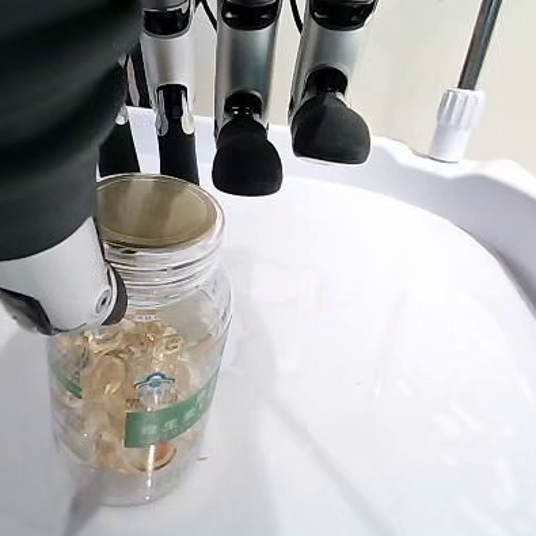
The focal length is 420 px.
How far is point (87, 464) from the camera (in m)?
0.132
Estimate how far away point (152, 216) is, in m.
0.119
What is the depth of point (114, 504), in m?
0.134
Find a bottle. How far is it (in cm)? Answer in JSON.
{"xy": [132, 383], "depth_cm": 11.8}
